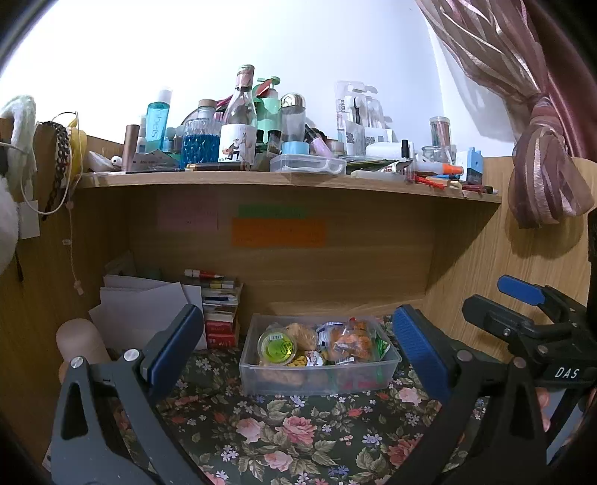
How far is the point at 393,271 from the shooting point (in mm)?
554

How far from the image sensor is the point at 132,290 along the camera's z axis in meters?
0.323

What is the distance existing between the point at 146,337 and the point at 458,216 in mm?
717

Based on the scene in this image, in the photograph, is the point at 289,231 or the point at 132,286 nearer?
the point at 132,286

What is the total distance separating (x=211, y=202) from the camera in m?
0.452

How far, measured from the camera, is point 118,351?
11.02 inches

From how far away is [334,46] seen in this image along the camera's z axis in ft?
1.380

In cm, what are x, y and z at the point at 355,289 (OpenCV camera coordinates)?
(13.9, 11.7, 54.7)

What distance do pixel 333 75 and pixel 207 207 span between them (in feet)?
1.390

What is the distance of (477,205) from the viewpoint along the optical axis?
1.286 feet

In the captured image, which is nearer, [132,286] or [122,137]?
[132,286]

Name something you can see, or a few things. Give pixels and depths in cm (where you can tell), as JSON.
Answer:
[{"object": "green-lidded jelly cup", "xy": [278, 348], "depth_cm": 31.2}, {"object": "curtain", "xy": [541, 179]}, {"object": "orange snack bag", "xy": [353, 341], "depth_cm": 31.7}, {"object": "shelf", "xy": [284, 179], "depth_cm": 25.9}, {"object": "floral cloth", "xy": [291, 433], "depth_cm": 23.5}, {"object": "clear plastic box", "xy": [317, 381]}]

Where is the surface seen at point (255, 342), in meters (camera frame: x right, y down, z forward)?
(-0.082, 0.186, 0.392)

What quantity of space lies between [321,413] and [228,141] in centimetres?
41.0

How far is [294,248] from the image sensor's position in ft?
1.649

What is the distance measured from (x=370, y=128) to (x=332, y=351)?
1.423 ft

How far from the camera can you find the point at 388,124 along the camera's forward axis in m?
0.487

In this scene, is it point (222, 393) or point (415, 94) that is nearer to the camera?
point (222, 393)
